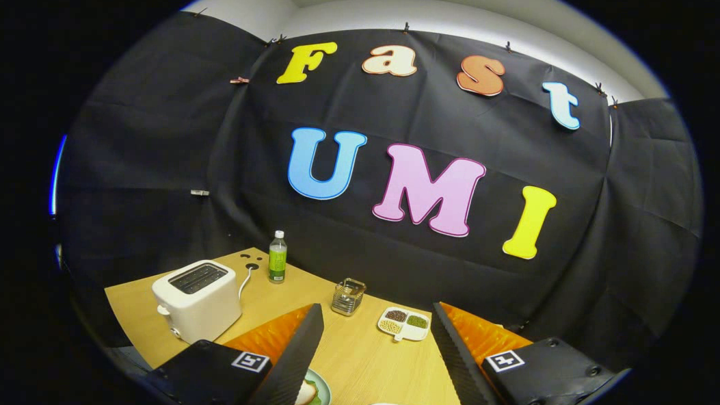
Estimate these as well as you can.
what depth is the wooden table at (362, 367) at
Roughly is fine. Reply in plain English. Maybe 387mm.
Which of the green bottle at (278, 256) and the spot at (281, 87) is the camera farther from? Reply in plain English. The spot at (281, 87).
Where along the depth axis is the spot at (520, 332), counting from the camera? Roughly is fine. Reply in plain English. Approximately 637mm.
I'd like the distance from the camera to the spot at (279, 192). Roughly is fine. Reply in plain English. The depth is 946mm.
